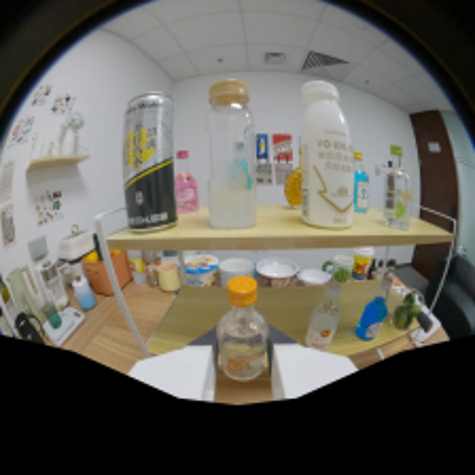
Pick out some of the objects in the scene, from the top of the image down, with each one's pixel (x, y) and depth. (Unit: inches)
1. black and silver can: [149, 117]; 5.1 in
2. white bottle: [327, 153]; 5.1 in
3. clear bottle with tan cap: [232, 179]; 5.8 in
4. clear glass bottle: [361, 179]; 8.8 in
5. pink bottle: [185, 187]; 10.1 in
6. clear glass bottle: [151, 257]; 25.0 in
7. white bottle: [134, 257]; 25.3 in
8. yellow cup: [363, 257]; 22.5 in
9. white bowl: [276, 272]; 24.6 in
10. orange box: [96, 274]; 20.9 in
11. yellow cup: [168, 274]; 24.0 in
12. white bowl: [308, 276]; 24.8 in
13. clear glass bottle: [323, 325]; 7.2 in
14. blue bottle: [367, 327]; 7.3 in

